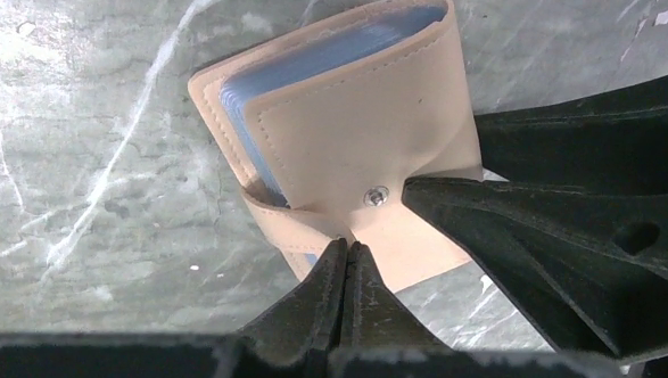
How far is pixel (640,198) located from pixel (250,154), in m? 0.107 meters.
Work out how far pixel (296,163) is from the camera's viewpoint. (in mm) 146 millimeters.
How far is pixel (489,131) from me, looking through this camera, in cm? 16.1 centimeters.
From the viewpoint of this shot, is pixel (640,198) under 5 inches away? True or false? True.
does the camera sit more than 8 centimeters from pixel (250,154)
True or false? True.
